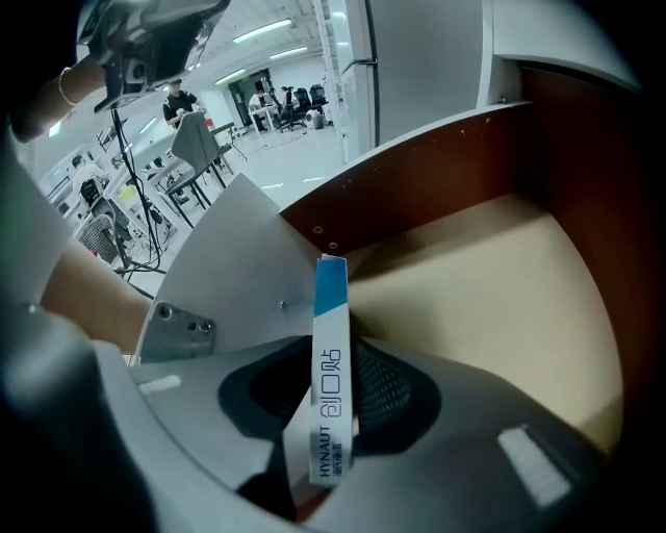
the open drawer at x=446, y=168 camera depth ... 0.101 metres
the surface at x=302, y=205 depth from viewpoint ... 0.146 metres
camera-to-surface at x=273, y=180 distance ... 1.544 metres
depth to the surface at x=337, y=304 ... 0.081 metres
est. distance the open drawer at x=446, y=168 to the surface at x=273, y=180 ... 1.807 metres
